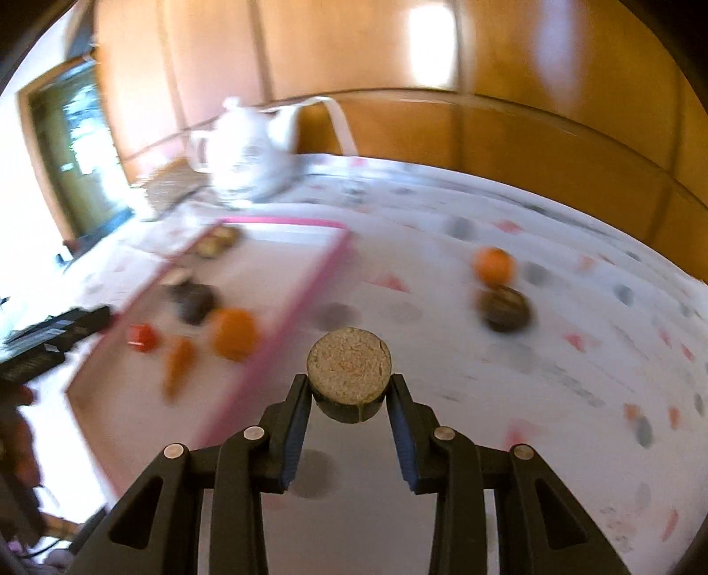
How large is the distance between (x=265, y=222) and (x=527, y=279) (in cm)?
29.6

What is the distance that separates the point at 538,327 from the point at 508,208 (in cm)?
21.0

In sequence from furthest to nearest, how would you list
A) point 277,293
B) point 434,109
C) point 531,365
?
point 434,109
point 277,293
point 531,365

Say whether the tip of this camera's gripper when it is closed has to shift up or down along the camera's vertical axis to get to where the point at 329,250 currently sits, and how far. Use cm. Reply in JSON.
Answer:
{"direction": "up", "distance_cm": 8.7}

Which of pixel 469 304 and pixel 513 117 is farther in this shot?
pixel 513 117

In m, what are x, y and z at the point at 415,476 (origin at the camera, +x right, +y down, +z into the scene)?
(0.019, 0.047, 0.064)

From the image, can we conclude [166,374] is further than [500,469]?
Yes

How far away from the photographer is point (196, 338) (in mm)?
211

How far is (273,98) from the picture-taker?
423 millimetres

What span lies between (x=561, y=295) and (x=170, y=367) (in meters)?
0.363

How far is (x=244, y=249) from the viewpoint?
12.00 inches

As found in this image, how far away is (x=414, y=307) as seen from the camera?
0.221m

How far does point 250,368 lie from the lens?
0.160 metres

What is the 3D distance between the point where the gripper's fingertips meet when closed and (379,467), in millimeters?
58

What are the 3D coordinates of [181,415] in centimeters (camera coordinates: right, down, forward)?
(-12.2, 7.8, 16.1)

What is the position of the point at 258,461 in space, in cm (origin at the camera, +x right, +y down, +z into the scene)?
(-2.6, 4.5, 6.7)

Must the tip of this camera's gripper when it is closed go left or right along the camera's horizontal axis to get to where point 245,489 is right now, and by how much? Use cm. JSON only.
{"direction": "left", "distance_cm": 2.6}

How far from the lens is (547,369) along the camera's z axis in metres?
0.168

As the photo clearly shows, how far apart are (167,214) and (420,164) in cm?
53.2

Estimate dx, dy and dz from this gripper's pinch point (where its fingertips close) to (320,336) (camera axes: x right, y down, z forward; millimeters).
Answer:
(-22, -15, 77)

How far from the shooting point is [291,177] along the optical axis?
44.2cm

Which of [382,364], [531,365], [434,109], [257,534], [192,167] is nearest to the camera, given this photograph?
[257,534]

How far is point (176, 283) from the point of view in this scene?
0.236m

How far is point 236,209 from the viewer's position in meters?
0.411

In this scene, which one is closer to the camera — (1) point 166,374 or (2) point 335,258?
(1) point 166,374

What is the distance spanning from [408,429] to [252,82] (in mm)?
655

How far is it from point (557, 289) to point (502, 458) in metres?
0.238
